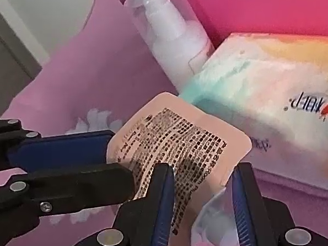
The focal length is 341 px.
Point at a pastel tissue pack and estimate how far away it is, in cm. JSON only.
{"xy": [290, 101], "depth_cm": 18.0}
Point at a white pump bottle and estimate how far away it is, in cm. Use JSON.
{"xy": [174, 40], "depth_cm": 24.7}
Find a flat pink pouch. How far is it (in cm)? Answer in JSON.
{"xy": [185, 134], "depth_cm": 14.2}
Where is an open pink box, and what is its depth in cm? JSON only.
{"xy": [312, 11], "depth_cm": 20.5}
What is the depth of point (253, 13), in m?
0.24
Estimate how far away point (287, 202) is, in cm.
19.6
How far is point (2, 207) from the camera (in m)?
0.10
